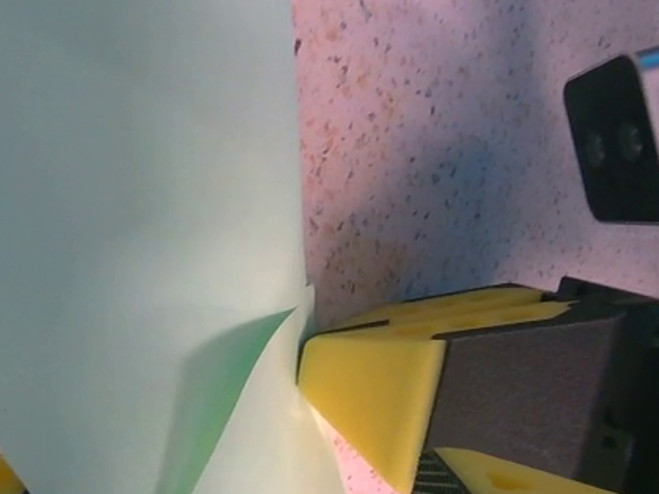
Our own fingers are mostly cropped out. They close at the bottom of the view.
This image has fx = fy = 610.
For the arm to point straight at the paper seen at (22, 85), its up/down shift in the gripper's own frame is 2.0 inches up.
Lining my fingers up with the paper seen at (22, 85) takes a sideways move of 1.5 inches left.
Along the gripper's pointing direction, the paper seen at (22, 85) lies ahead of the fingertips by 1.3 inches.
